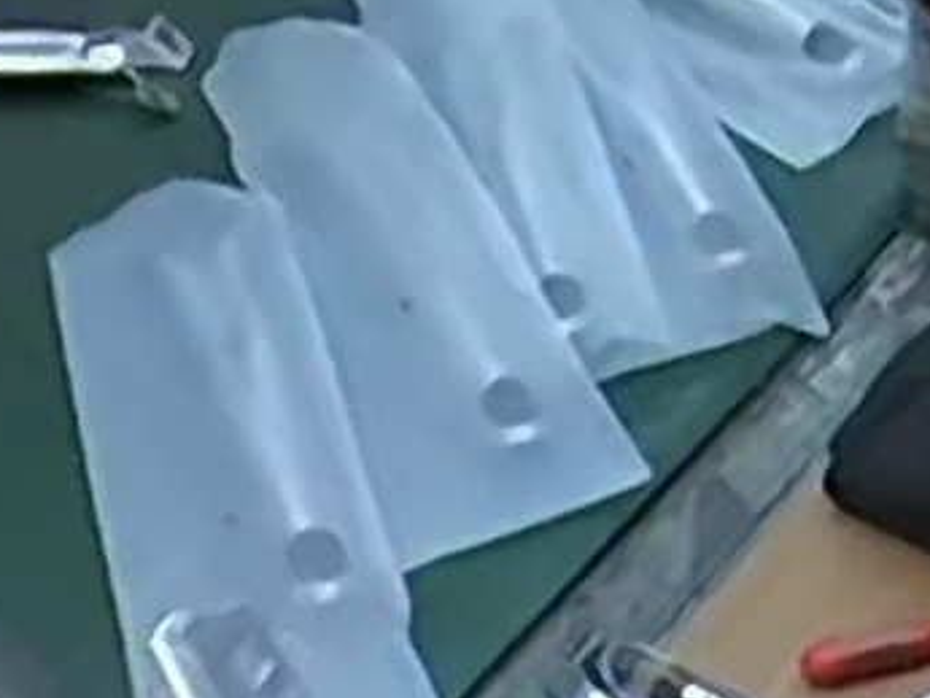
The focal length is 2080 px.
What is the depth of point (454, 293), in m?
0.768
